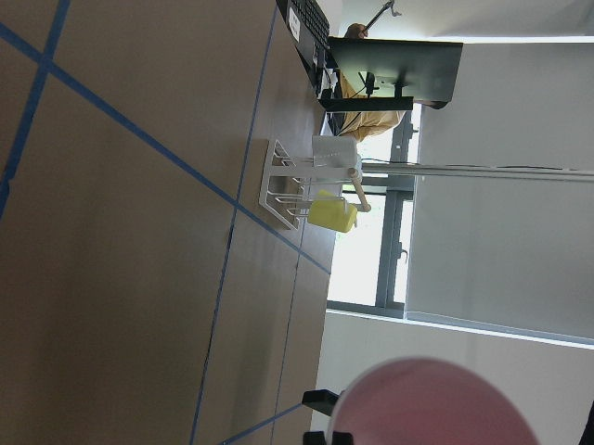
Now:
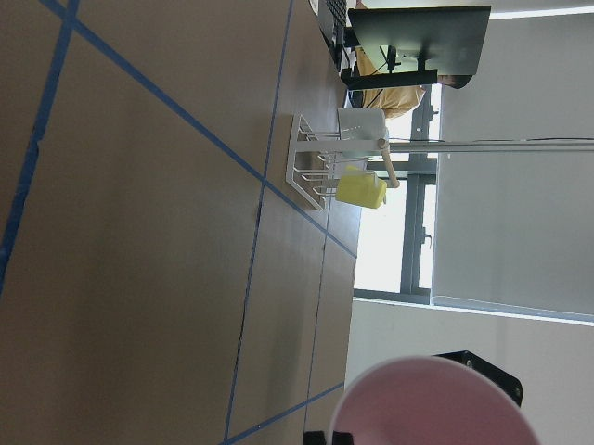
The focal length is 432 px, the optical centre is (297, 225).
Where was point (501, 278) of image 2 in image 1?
[473, 295]
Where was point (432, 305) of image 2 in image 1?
[405, 320]
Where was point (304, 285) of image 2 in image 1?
[275, 303]
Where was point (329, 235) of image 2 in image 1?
[303, 254]
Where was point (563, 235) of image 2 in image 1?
[533, 255]
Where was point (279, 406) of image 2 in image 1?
[245, 423]
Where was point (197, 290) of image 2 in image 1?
[164, 313]
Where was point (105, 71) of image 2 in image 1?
[79, 110]
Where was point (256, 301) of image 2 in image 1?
[224, 321]
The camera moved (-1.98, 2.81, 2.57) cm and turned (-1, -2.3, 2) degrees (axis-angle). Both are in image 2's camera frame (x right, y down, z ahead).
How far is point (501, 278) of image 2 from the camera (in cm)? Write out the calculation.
Same point in image 1: (473, 295)
Lens distortion: small
Without the rotation = (473, 295) rotated by (1, 2.3, -2) degrees = (495, 282)
Parallax in x = 495 - 501 = -6 px, too small to triangulate
Depth by eye ~ 237.3 cm
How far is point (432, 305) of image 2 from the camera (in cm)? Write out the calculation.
Same point in image 1: (405, 320)
Lens distortion: small
Without the rotation = (405, 320) rotated by (1, 2.3, -2) degrees = (426, 309)
Parallax in x = 426 - 432 = -6 px, too small to triangulate
Depth by eye ~ 248.7 cm
